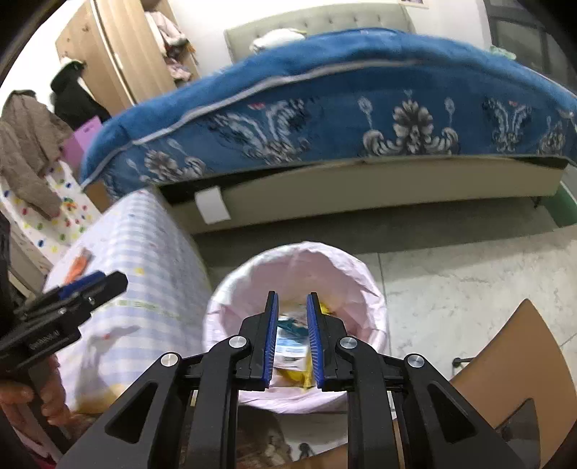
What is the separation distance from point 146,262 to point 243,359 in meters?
0.322

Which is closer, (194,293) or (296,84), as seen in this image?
(296,84)

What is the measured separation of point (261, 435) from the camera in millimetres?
340

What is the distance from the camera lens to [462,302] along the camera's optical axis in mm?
467

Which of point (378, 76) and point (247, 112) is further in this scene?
point (247, 112)

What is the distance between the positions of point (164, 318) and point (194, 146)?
368 millimetres

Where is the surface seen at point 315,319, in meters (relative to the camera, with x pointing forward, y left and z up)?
(0.096, -0.011, -0.033)

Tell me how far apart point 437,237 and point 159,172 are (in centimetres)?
85.6

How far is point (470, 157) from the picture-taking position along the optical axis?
39.9 cm

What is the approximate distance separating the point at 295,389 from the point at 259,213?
18.19 inches

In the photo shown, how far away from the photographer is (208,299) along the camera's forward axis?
0.480 meters

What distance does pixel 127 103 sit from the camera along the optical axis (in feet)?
3.287

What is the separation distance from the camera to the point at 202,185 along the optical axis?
55.1 cm

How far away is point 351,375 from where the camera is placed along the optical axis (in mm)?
65

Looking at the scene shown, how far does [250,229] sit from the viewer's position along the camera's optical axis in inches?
33.92

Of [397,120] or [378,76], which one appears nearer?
[378,76]

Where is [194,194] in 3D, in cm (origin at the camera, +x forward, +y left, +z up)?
(57.2, 27.1, 14.3)
